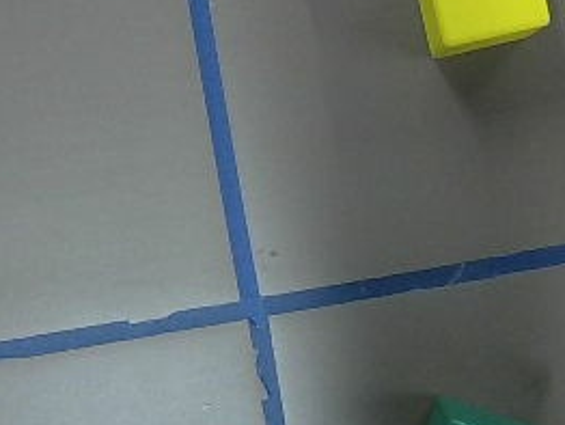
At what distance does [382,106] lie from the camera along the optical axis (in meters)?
0.493

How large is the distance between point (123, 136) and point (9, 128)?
57 millimetres

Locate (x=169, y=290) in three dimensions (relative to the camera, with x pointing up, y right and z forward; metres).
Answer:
(-0.039, -0.057, 0.501)

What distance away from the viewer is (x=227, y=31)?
0.494 m

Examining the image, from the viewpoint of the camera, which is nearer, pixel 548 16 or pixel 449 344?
pixel 548 16

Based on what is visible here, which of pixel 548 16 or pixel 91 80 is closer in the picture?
pixel 548 16

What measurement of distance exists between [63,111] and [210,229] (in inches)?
3.68

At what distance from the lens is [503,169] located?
19.41 inches

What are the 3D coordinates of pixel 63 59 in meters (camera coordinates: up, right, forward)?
(0.076, -0.108, 0.497)

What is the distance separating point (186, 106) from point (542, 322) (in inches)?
8.18

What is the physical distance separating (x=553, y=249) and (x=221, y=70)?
188 millimetres

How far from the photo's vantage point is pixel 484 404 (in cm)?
49.9

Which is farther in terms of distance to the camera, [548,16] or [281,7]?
[281,7]

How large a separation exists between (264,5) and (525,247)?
0.177 metres

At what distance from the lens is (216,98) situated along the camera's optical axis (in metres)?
0.496

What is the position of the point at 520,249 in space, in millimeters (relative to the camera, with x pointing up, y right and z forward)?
(-18, 119, 495)

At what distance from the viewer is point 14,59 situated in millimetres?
498

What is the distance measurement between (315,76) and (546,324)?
0.556 feet

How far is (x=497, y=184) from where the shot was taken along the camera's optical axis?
49.3 cm

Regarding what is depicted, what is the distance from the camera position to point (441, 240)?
49.6cm

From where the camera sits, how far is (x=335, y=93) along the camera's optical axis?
0.494 m
